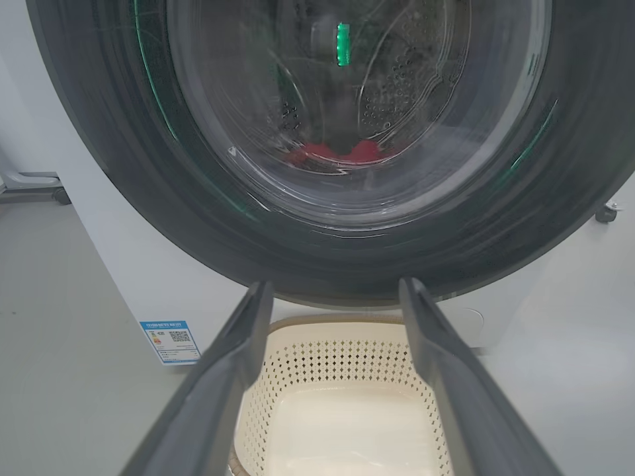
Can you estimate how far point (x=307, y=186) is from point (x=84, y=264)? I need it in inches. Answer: ~19.8 inches.
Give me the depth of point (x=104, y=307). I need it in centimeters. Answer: ~54.3 centimeters.
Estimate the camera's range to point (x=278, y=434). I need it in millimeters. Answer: ~424 millimeters.
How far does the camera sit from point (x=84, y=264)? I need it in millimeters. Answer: ~609 millimeters.
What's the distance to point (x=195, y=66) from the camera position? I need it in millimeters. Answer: ~288 millimeters.
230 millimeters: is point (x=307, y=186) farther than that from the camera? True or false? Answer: True.
